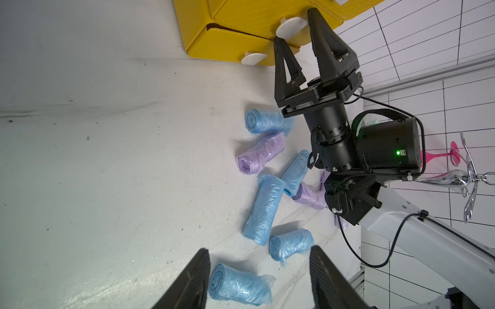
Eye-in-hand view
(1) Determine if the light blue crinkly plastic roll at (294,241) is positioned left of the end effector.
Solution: No.
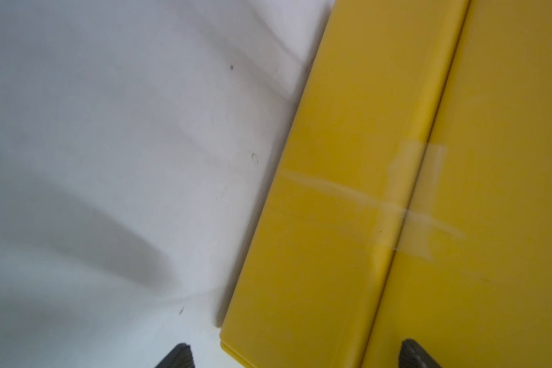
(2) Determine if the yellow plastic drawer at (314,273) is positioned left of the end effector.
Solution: No.
